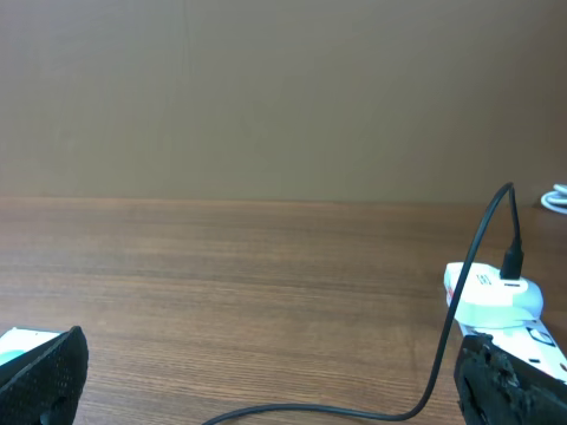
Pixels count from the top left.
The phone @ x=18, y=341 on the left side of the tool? yes
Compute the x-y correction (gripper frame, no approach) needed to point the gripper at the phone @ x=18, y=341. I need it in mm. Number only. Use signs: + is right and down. [-241, 190]
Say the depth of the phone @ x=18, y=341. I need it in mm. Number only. 358
